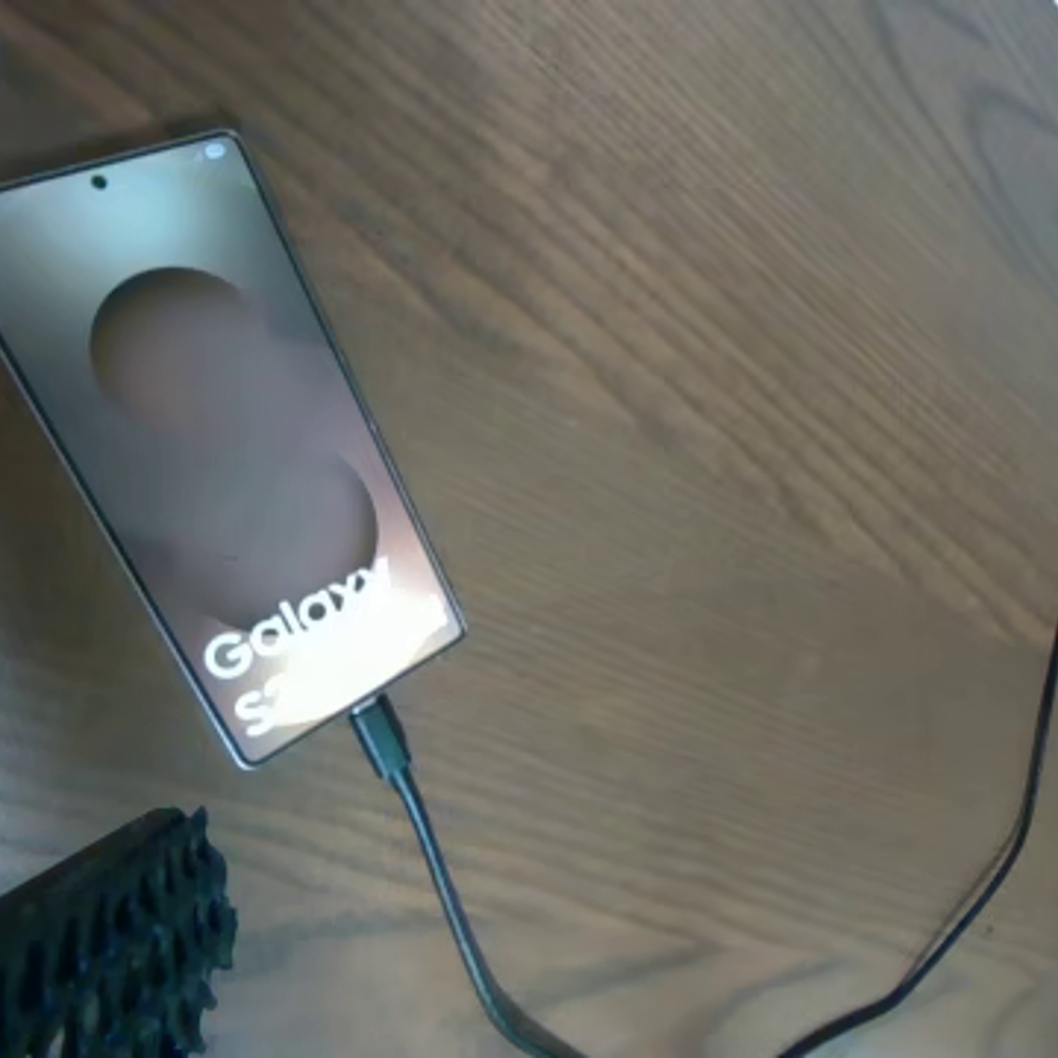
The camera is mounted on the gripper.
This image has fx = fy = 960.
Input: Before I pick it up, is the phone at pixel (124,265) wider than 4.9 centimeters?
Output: yes
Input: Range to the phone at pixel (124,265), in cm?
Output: 24.2 centimeters
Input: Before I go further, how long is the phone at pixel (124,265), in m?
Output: 0.159 meters
